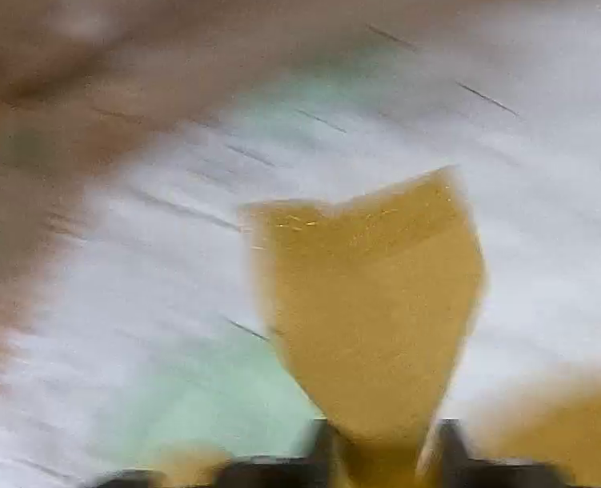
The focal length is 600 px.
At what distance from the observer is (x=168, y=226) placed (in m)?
0.61

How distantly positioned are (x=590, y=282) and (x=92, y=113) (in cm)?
90.3

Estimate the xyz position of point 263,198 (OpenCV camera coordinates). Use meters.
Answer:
(-0.034, -0.043, 0.551)

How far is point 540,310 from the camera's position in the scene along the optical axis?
283mm

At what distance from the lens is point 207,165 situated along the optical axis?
26.68 inches

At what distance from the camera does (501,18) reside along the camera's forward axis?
560mm

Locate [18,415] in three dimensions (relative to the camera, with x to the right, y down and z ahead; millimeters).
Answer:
(-274, 155, 509)

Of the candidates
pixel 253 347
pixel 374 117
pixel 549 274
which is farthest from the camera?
pixel 374 117

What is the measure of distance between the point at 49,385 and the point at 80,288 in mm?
135

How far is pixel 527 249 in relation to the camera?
316 millimetres

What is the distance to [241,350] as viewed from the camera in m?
0.40

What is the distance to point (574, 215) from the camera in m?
0.32

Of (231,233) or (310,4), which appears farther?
(310,4)

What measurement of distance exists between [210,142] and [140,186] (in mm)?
107

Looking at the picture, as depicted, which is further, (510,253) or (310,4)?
(310,4)

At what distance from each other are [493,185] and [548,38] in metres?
0.20

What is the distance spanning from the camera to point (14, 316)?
2.203 ft

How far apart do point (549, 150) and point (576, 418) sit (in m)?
0.20

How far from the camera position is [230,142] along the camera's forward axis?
0.69 m

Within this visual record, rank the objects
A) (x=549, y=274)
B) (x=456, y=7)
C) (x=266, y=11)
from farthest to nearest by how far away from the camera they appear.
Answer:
1. (x=266, y=11)
2. (x=456, y=7)
3. (x=549, y=274)

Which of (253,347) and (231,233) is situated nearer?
(253,347)

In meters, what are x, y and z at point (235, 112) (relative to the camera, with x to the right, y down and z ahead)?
(-0.085, -0.168, 0.751)

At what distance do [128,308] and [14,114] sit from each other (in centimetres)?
71.3
